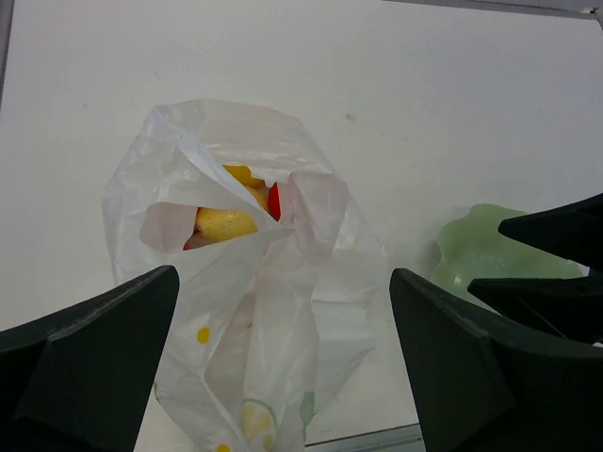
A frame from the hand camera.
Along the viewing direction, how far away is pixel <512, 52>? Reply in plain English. Approximately 27.5 inches.
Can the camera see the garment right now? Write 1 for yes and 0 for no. 0
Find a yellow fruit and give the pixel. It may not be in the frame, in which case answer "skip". <224, 224>
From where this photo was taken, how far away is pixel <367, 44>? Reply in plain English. I'd say 24.8 inches.
